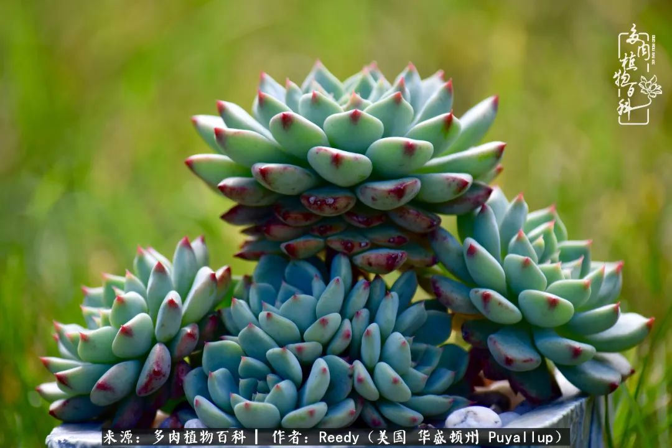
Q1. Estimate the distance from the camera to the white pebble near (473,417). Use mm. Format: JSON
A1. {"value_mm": 304}

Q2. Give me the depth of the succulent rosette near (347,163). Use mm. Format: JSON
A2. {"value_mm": 302}

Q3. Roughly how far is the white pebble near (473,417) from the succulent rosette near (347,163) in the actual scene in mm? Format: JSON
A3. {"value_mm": 75}

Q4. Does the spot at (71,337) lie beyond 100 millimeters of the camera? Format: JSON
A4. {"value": true}

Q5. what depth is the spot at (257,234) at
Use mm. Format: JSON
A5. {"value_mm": 338}

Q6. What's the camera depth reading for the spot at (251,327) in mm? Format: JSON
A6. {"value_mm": 303}

